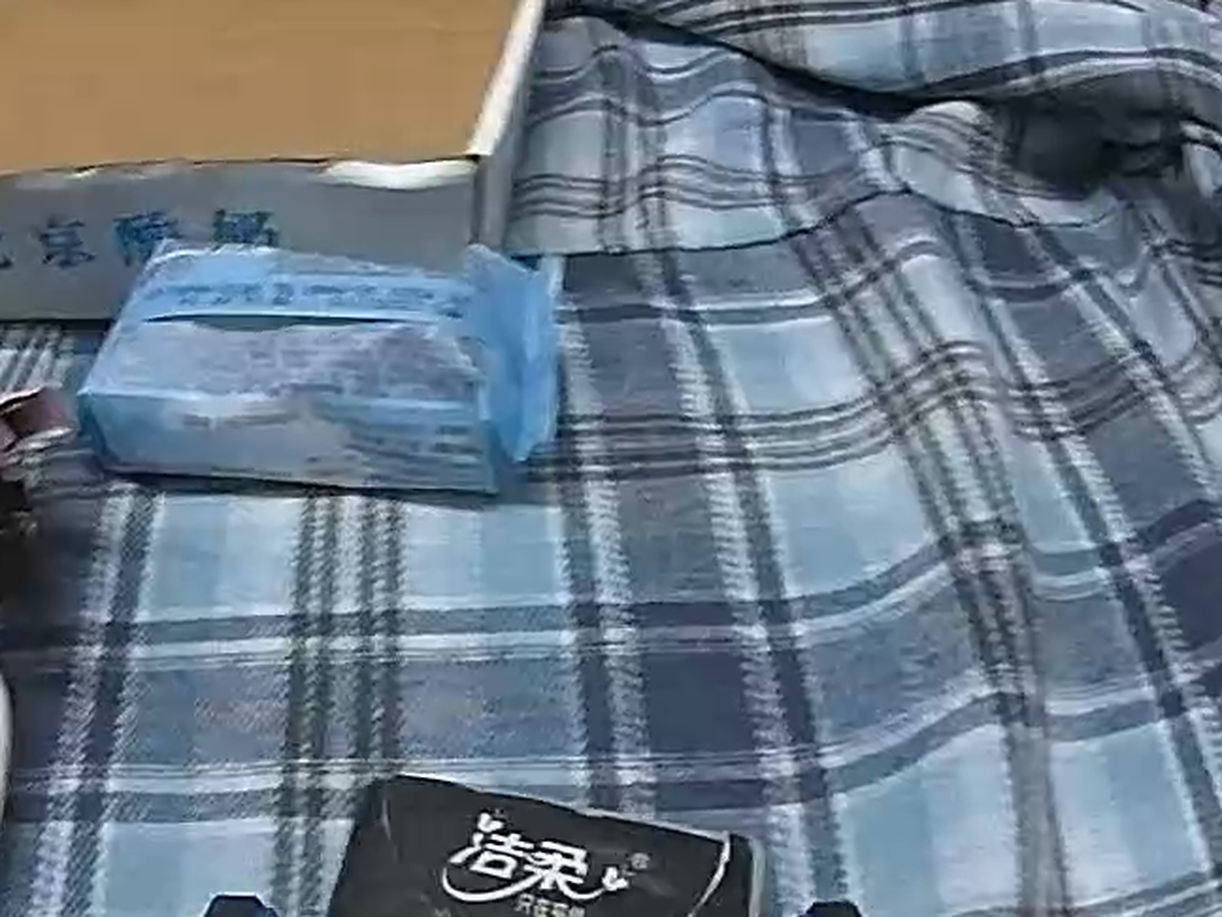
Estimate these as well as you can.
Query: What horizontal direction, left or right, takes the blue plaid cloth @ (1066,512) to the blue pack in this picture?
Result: Left.
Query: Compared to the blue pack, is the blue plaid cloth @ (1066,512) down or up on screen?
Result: Down.
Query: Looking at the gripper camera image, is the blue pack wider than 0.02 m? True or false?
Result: True.
